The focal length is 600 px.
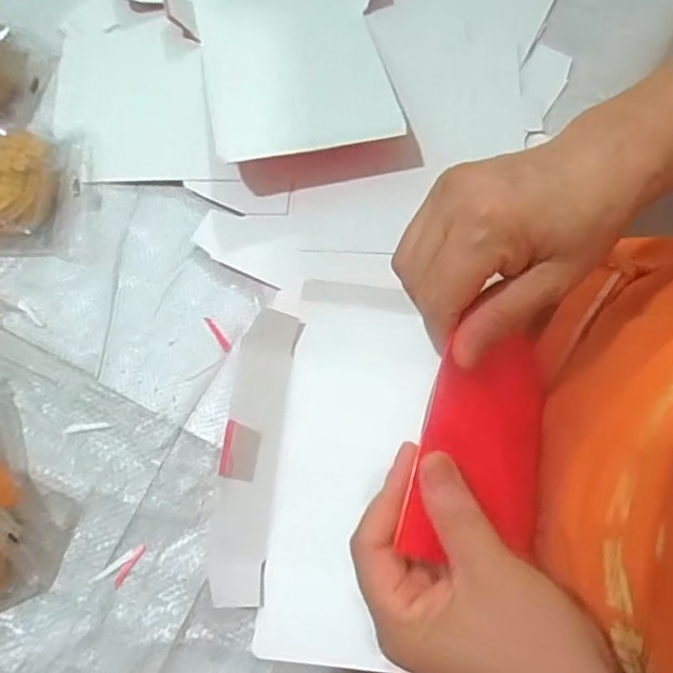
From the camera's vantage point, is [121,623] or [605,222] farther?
[121,623]

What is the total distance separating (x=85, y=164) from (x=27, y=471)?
0.718 feet

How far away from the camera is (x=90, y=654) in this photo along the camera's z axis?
14.21 inches

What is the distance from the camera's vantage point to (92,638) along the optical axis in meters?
0.364

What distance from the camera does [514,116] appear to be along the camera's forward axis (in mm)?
458

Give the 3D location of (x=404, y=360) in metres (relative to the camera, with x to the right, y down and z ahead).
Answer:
(0.046, 0.017, 0.406)

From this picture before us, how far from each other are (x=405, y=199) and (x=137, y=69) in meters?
0.224

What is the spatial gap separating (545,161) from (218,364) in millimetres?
243

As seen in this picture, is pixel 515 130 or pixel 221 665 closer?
pixel 221 665

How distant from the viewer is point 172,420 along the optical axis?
39.7 cm

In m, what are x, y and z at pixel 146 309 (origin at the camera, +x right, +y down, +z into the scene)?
(-0.128, -0.017, 0.421)

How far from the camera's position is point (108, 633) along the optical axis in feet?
1.194

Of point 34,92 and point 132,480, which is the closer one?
point 132,480

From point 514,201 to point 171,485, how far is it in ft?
0.895

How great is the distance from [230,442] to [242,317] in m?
0.090

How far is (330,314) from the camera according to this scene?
40.5 cm

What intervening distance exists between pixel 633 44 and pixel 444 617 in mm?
467

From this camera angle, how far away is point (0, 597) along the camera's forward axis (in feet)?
1.175

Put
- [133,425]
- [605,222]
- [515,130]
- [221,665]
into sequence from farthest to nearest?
[515,130] > [133,425] > [221,665] > [605,222]

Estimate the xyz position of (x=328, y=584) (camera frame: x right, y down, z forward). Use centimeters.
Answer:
(-0.4, 15.3, 36.5)

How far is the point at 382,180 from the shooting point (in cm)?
44.2

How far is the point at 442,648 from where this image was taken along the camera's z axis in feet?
0.765

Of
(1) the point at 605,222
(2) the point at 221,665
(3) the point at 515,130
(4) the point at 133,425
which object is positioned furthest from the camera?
(3) the point at 515,130
